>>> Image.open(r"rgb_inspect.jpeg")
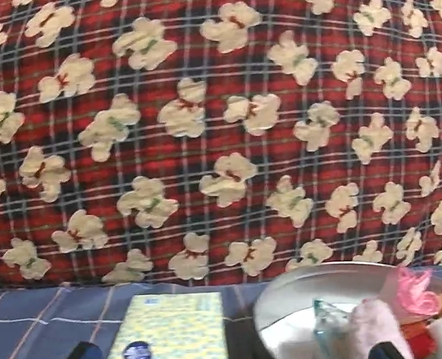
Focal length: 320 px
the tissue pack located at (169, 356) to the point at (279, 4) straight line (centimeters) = 43.5
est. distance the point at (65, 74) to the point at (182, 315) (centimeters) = 32.3
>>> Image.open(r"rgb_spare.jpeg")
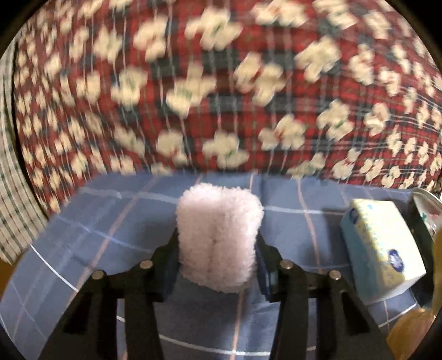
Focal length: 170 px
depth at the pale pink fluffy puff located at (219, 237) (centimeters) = 10.1
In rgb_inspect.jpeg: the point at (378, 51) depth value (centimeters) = 44.3
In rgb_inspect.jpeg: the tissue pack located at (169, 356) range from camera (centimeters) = 20.1
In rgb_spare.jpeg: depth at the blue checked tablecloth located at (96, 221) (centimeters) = 21.9
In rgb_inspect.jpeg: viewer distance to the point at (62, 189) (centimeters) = 38.1
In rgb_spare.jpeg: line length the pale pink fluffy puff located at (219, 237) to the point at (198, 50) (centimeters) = 23.8
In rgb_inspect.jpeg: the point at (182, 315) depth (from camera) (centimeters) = 26.0
